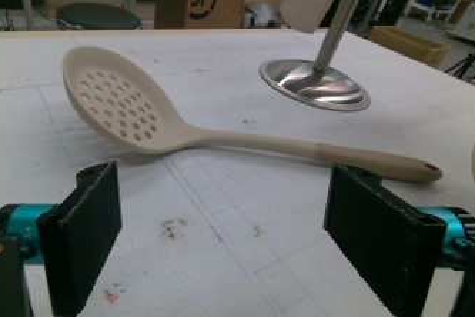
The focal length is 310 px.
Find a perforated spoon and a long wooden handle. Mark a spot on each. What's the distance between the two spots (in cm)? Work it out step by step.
Perforated spoon: at (121, 102), depth ≈ 24.7 cm
Long wooden handle: at (394, 166), depth ≈ 26.4 cm
Difference in the image plane ≈ 23.5 cm
Depth difference = 26.4 − 24.7 = 1.7 cm
Straight-line distance = √(difference in the image plane² + depth difference²) = √(23.5² + 1.7²) = 23.6 cm
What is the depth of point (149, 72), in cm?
36.1
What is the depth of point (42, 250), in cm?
7.0
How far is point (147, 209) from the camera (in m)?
0.202
